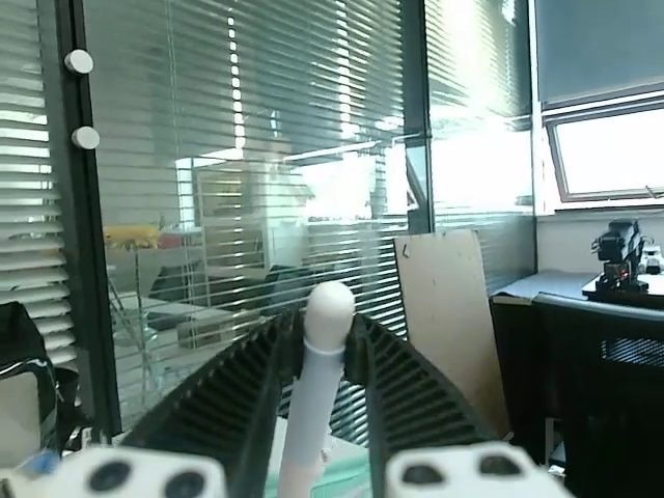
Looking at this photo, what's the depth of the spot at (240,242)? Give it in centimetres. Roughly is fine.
95 centimetres

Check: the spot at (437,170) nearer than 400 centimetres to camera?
yes

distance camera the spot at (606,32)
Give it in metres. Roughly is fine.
2.08 metres

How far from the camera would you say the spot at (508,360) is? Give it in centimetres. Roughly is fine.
164 centimetres

